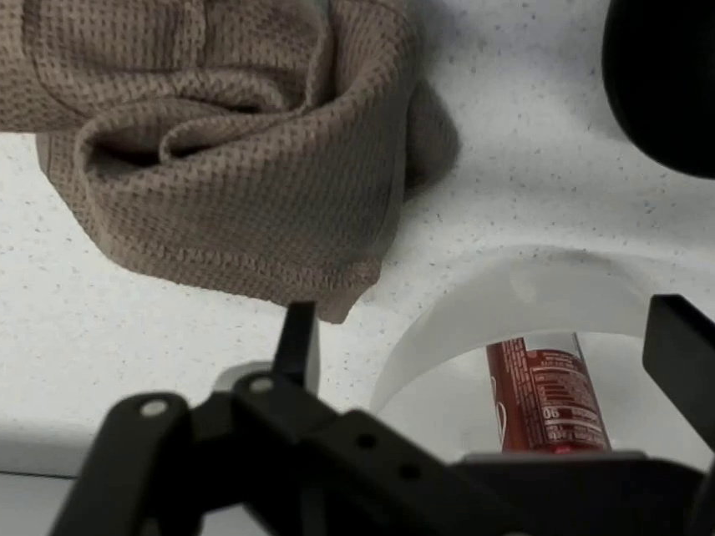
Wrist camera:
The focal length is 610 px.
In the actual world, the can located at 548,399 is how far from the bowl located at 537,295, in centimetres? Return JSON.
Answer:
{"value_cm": 6.3}
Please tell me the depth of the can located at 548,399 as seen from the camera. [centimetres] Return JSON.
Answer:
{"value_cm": 32.5}
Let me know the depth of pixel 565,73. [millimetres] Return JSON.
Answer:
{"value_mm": 276}
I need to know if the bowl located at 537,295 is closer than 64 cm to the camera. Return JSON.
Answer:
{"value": true}
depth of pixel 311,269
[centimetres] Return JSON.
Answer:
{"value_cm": 29.8}
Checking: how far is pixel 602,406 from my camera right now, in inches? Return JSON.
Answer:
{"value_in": 16.6}
